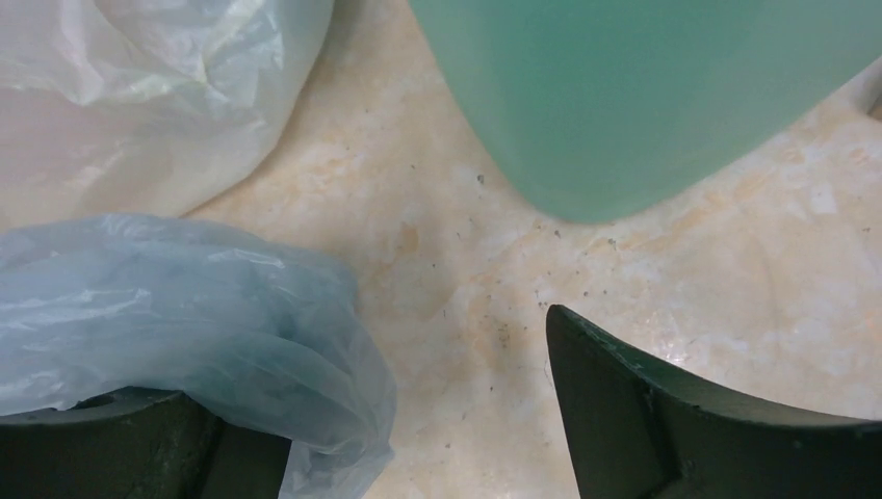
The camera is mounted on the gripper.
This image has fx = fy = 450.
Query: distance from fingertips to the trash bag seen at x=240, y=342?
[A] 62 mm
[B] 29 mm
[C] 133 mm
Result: A
